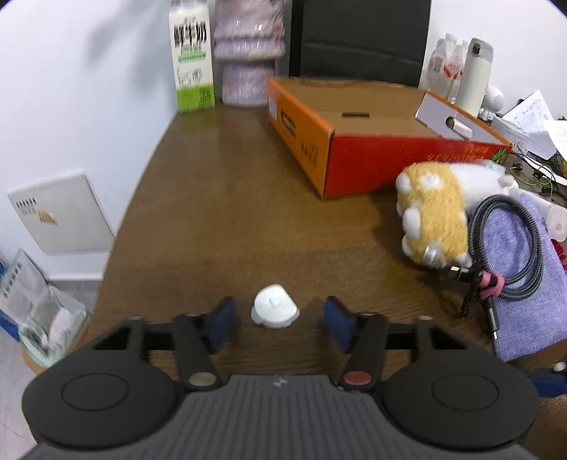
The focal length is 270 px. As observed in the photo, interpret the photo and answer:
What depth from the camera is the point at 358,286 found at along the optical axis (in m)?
0.183

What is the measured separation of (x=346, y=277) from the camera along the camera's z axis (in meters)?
0.188

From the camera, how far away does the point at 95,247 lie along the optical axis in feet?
2.592

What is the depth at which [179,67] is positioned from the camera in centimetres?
37.9

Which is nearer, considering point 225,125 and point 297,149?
point 297,149

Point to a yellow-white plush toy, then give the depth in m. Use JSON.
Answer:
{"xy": [436, 212], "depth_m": 0.167}

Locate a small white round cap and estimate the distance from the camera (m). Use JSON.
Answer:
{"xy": [274, 311], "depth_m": 0.154}

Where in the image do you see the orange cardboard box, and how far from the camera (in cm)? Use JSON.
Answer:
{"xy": [372, 141], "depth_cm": 21.0}

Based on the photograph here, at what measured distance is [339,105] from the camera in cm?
41.5

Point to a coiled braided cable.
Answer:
(510, 243)

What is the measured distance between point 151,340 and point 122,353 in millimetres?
25

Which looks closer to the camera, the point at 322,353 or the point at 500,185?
the point at 322,353

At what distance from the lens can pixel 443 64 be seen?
0.446 metres

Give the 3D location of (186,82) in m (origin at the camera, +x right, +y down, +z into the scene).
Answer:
(-0.174, -0.282, 0.404)

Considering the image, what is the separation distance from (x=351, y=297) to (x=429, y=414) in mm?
136

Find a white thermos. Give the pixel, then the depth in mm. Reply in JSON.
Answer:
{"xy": [476, 74], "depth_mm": 371}

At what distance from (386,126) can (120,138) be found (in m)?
0.610

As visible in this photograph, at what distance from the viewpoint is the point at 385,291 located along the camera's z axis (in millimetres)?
180

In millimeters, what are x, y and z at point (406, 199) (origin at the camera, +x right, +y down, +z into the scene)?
(102, -30, 197)

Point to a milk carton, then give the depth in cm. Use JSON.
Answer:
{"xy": [191, 53], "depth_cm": 36.6}

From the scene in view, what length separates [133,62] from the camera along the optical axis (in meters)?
0.422

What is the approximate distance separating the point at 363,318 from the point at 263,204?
165 millimetres

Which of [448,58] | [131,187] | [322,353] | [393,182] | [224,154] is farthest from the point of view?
[131,187]
